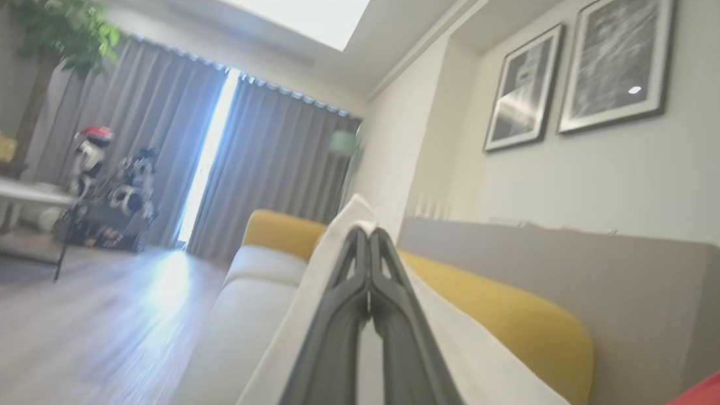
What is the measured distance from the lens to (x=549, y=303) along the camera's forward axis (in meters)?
0.756

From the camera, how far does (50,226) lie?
2.605m

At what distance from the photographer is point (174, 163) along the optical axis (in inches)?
134.86

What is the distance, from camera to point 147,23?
337.6 cm

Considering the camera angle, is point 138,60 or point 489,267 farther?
point 138,60

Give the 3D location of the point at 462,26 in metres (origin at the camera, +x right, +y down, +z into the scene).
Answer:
(0.654, -1.124, 2.039)

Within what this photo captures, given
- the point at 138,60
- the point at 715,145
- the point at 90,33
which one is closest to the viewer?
the point at 715,145

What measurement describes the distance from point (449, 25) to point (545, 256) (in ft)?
6.263

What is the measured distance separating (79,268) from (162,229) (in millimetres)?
1355

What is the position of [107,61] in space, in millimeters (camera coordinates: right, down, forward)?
(-2535, -1419, 3187)

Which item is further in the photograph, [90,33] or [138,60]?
[138,60]

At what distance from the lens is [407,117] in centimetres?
254.1

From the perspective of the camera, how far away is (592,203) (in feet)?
3.801

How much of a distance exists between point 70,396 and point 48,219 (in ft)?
8.084

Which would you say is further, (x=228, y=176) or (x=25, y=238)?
(x=228, y=176)

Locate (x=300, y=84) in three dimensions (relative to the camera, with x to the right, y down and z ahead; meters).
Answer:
(-0.695, -1.396, 3.824)

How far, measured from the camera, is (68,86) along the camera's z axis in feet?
10.298

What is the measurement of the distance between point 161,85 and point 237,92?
2.524 ft

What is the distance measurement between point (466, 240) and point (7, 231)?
129.07 inches

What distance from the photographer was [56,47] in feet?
8.134

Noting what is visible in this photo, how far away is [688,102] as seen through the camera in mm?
943

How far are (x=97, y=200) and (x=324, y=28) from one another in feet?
8.470

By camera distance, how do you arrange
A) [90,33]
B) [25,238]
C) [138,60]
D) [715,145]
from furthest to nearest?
[138,60]
[90,33]
[25,238]
[715,145]
